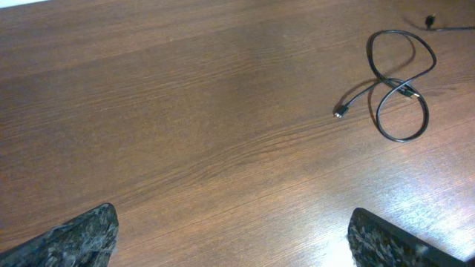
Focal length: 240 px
From the end effector fingertips to the small plug at pixel (342,110) it is 445 mm.
